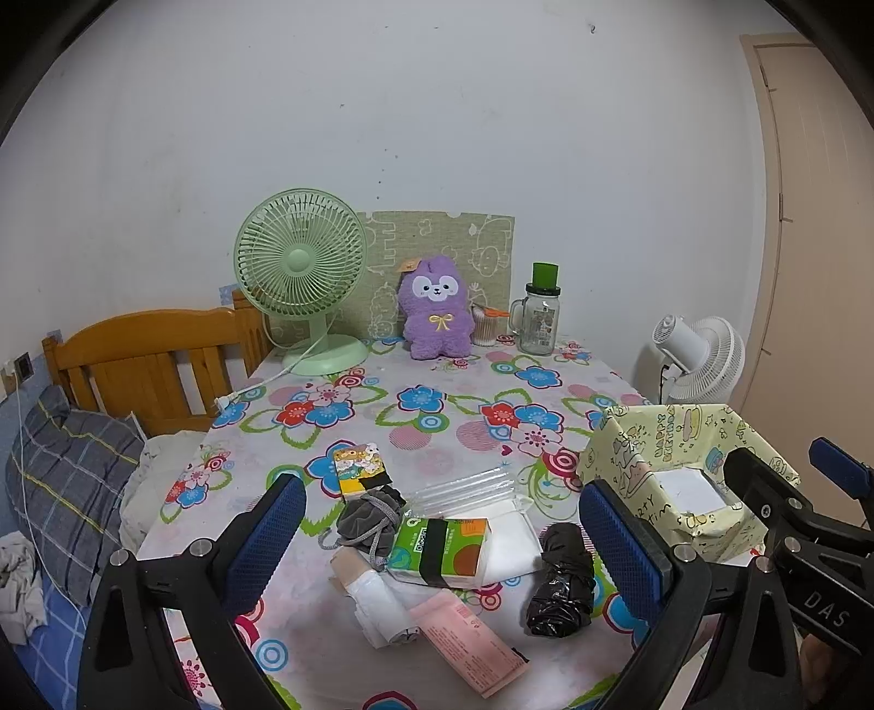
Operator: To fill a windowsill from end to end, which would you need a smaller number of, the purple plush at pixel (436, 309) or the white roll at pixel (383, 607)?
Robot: The purple plush.
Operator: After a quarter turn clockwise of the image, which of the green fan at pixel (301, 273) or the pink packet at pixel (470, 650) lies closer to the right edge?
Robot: The green fan.
